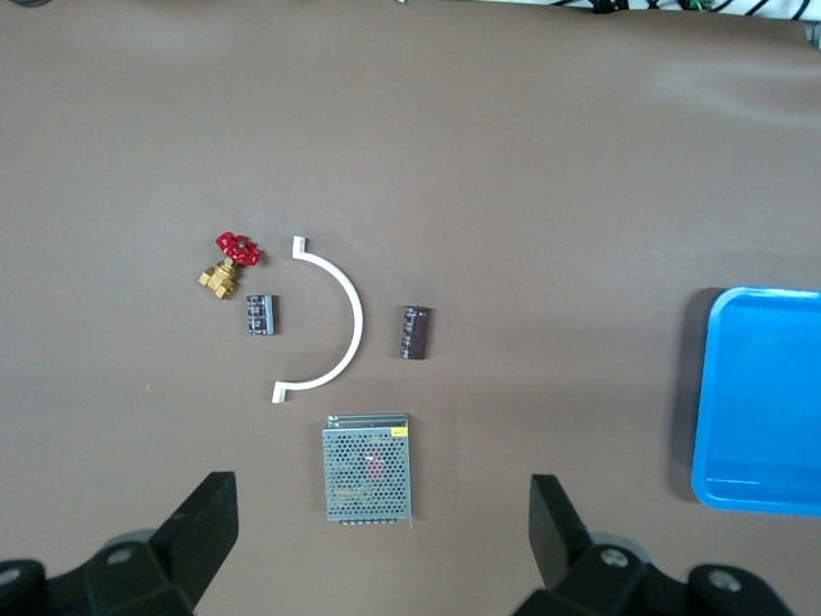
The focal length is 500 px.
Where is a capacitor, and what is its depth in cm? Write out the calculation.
Pixel: (413, 334)
Edge pixels: (412, 360), (418, 307)
Size in pixels = √((418 − 412)² + (360 − 307)²) = 53 px
Actual size ≈ 6.1 cm
Distance = focal length × actual size / size in pixels = 500 × 6.1 / 53 = 57.5 cm
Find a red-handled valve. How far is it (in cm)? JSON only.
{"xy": [230, 265], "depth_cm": 57.4}
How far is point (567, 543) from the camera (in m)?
0.115
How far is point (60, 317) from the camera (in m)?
0.603
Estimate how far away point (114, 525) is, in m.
0.619
